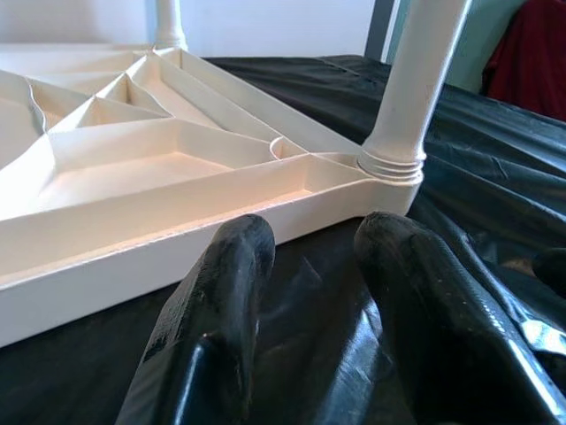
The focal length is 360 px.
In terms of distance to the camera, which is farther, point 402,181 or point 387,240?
point 402,181

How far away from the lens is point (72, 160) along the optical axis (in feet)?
0.825

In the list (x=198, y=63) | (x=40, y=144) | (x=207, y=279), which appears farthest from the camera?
(x=198, y=63)

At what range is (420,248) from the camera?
0.231 feet

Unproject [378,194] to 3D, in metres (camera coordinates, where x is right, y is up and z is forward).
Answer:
(0.068, 0.014, 0.264)

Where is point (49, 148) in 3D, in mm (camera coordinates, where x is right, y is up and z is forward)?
(-159, 44, 237)

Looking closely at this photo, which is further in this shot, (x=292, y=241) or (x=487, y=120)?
(x=487, y=120)

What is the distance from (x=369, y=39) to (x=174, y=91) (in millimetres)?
658

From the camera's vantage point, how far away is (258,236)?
8.9cm

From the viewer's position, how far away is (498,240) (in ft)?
0.922

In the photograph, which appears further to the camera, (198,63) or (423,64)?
(198,63)

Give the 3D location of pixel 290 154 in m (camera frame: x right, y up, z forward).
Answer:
(0.003, 0.047, 0.284)

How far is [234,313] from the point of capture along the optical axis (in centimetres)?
6.1

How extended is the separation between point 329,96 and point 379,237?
1.639 ft

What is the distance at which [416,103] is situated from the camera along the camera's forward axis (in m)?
0.244

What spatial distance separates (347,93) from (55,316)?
1.699ft

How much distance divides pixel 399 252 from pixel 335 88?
0.560 m

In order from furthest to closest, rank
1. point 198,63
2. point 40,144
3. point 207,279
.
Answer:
point 198,63
point 40,144
point 207,279

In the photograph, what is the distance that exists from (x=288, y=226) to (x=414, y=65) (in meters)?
0.133

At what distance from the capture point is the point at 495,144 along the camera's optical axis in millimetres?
480

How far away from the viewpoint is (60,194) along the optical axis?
23.1cm

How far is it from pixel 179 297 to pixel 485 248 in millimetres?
268

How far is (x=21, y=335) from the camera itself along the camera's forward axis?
6.18 inches
